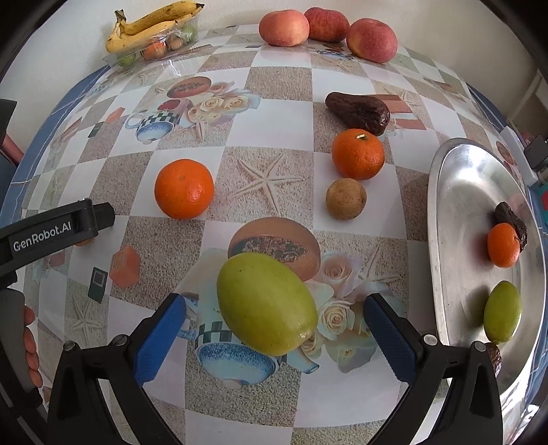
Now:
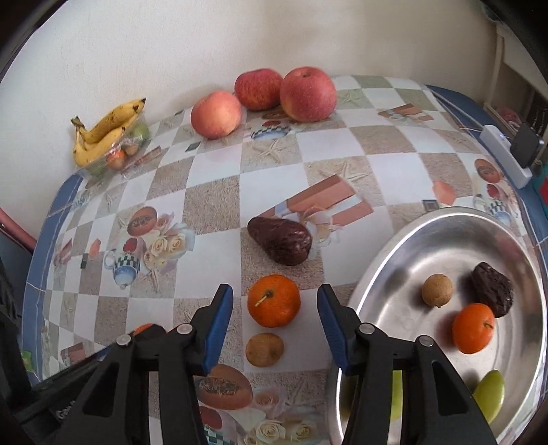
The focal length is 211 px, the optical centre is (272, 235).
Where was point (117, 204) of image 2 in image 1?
[155, 78]
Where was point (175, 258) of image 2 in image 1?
[232, 113]
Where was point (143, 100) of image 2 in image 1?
[202, 5]
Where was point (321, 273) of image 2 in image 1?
[390, 154]
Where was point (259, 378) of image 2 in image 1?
[331, 239]
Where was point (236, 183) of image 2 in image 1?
[308, 72]
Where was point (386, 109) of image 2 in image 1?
[429, 78]
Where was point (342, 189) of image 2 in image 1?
[402, 105]
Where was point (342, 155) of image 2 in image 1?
[400, 87]
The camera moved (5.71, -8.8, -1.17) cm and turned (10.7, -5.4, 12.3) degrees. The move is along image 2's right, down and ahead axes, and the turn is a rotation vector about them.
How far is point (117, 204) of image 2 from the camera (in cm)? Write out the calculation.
Match in image 1: (155, 78)
Lens distortion: too large to triangulate
Depth by eye ≈ 24.9 cm
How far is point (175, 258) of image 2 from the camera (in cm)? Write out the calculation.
Match in image 1: (232, 113)
Lens distortion: too large to triangulate
Depth by eye ≈ 18.6 cm
